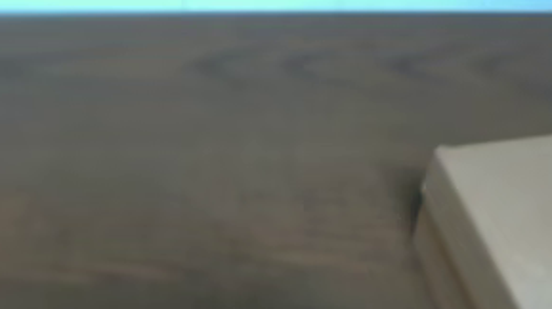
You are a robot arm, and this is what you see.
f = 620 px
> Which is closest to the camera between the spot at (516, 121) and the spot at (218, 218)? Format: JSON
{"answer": "spot at (218, 218)"}
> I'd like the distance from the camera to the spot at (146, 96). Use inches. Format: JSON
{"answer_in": 23.6}
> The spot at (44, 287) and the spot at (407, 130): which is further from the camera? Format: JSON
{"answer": "spot at (407, 130)"}
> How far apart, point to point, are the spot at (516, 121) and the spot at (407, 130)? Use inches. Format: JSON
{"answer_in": 4.2}
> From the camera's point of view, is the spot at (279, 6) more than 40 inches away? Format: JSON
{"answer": false}
